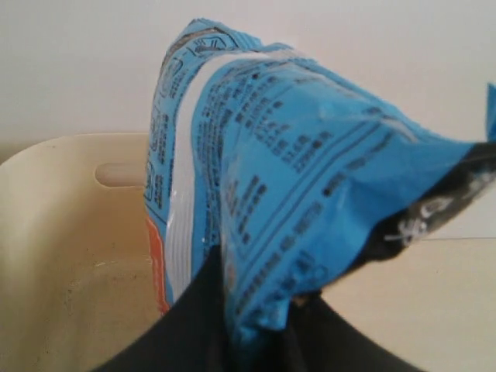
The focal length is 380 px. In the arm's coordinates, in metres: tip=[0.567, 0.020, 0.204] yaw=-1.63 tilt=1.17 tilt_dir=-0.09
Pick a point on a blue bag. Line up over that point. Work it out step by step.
Blue bag: at (294, 178)
Spot straight below the gripper: (245, 271)
Offset right in the picture ≈ 0.004 m
Offset up in the picture ≈ -0.015 m, ignoring height (the point only appears above the landing spot because of the viewpoint)
Picture right, in the arm's axes = (cos(yaw), sin(yaw)) = (cos(-1.63), sin(-1.63)) = (-0.059, -0.998)
Picture up, in the arm's axes = (-sin(yaw), cos(yaw)) = (0.998, -0.059)
Move = offset right × picture right + offset up × picture up = 0.004 × (-0.059, -0.998) + (-0.015) × (0.998, -0.059) = (-0.015, -0.003) m
Target = tip + move = (0.567, 0.020) + (-0.015, -0.003) = (0.552, 0.017) m
Length of the move = √((-0.015)² + (-0.003)²) = 0.015 m
Already lined up (within 0.02 m)? 0.015 < 0.02, so yes
